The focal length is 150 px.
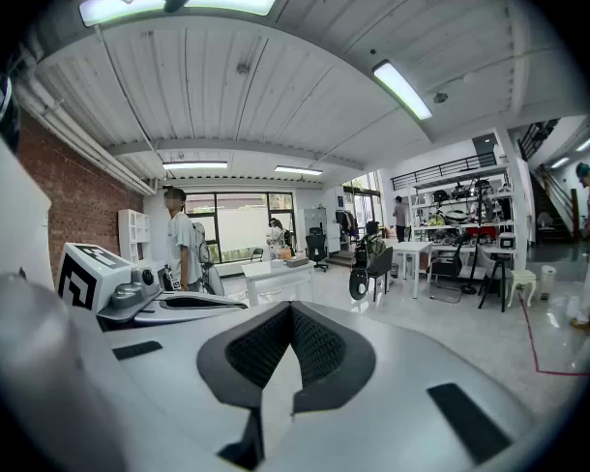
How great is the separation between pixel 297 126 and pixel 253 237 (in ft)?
11.306

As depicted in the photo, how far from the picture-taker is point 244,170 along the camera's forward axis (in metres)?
3.603

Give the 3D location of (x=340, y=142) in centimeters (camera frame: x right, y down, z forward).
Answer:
(95.3, -191.6, 262.0)

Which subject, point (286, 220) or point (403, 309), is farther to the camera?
point (286, 220)

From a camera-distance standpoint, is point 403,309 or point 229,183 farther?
point 229,183

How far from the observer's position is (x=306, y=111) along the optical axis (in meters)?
1.720

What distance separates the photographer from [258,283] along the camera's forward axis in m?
1.692

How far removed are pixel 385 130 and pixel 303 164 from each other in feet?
7.031

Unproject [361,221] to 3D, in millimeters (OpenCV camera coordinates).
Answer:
(2507, -521, 5239)

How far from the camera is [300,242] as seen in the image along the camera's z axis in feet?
16.617

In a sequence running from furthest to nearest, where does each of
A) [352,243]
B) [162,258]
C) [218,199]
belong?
[352,243], [218,199], [162,258]

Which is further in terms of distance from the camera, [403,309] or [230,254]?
[230,254]

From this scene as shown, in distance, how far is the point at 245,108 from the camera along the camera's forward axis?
1520 millimetres

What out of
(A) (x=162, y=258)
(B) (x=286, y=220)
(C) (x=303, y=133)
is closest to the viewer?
(C) (x=303, y=133)

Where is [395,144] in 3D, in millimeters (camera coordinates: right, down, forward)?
(2275, -2047, 2588)

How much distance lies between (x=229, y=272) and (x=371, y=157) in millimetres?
5113

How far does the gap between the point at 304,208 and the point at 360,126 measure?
318.7 centimetres

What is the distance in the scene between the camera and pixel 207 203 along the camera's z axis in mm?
3948

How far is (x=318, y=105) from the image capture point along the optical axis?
160.7 centimetres

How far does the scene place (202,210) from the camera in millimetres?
3884

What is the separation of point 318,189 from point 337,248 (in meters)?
2.280

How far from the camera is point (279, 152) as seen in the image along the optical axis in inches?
101.40

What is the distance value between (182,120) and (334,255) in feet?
17.366
